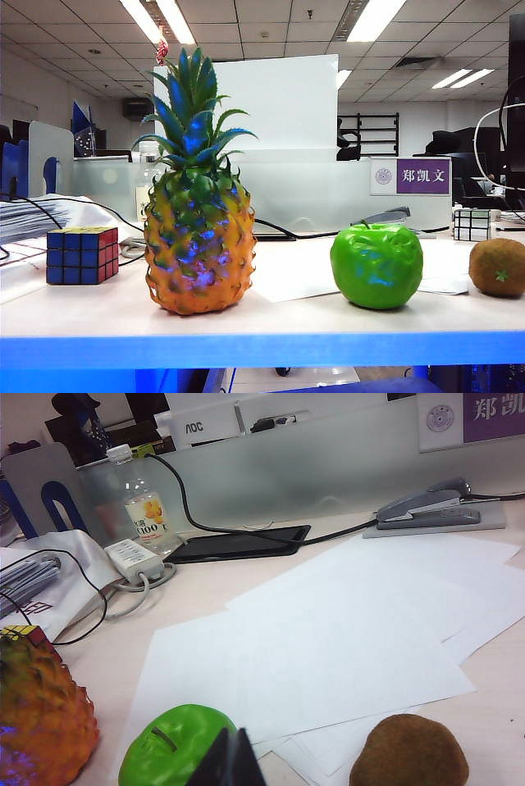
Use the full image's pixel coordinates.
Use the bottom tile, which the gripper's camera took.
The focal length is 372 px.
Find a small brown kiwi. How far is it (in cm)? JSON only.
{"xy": [409, 753], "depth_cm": 20.3}
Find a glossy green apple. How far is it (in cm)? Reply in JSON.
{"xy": [168, 749], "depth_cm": 23.2}
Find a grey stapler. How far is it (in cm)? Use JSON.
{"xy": [431, 508], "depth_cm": 52.4}
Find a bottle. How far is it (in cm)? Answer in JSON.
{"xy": [146, 512], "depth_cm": 68.5}
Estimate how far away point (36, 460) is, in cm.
72.8
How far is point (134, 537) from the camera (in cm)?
87.3
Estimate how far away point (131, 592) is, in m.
0.61
